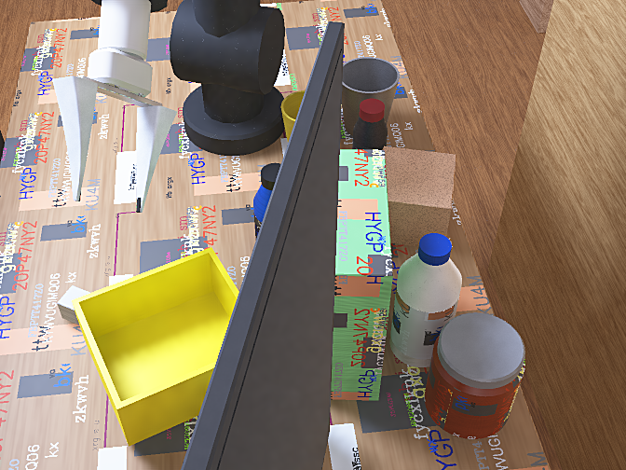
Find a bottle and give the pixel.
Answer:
[424, 300]

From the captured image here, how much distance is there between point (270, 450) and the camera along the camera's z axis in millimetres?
329

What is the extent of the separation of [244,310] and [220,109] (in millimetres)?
832

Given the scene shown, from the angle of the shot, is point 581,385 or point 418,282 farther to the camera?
point 581,385

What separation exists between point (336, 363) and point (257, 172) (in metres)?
0.365

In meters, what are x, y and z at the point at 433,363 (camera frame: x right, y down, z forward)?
(0.113, 0.120, 0.759)

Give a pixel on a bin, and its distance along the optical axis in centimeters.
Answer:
[158, 340], 86.7 centimeters

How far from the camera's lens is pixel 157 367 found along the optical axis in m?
0.843

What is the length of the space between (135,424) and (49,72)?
671mm

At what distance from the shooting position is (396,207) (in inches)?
36.54

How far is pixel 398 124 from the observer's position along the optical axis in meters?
1.130

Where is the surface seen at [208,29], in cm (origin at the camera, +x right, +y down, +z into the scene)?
(-12.9, -25.3, 98.0)

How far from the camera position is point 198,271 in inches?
34.71

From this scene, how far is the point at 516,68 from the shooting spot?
253.6cm

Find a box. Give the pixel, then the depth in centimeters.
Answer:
(360, 276), 68.1 centimeters

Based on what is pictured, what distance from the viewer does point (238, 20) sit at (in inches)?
38.23

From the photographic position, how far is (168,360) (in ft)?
2.787

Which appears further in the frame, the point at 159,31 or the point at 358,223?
the point at 159,31

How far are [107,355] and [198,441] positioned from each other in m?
0.659

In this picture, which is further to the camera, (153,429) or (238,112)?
(238,112)
